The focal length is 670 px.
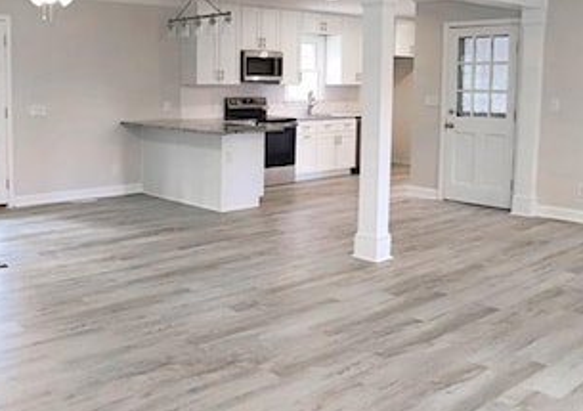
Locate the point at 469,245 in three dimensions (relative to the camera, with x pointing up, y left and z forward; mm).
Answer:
(-319, -1501, 6057)

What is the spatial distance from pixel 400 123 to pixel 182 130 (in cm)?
551

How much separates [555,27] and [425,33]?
59.4 inches

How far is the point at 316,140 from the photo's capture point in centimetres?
964

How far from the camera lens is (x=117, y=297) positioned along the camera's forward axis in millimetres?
4407

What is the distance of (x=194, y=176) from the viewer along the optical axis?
24.7 ft

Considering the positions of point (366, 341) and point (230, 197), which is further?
point (230, 197)

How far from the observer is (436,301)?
457 cm

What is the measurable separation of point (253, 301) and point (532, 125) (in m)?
4.19

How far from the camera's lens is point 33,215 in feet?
22.4

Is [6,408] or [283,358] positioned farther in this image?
[283,358]

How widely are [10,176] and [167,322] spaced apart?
4.03 m

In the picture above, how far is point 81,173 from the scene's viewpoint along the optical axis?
25.4ft

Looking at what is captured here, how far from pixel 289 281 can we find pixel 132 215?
270 centimetres

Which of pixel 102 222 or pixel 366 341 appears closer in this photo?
pixel 366 341

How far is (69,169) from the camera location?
7611 mm

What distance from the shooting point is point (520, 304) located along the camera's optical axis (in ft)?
15.0

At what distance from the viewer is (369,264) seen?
5330 mm

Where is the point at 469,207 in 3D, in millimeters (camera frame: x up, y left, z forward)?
(8, -1937, 7754)

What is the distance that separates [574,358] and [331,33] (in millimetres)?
7177

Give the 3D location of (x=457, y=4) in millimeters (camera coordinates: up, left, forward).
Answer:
(2315, -1896, 7746)

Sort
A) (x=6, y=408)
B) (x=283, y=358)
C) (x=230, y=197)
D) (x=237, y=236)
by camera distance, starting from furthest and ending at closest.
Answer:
(x=230, y=197) > (x=237, y=236) > (x=283, y=358) > (x=6, y=408)

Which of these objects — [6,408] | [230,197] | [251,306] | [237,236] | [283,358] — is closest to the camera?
[6,408]
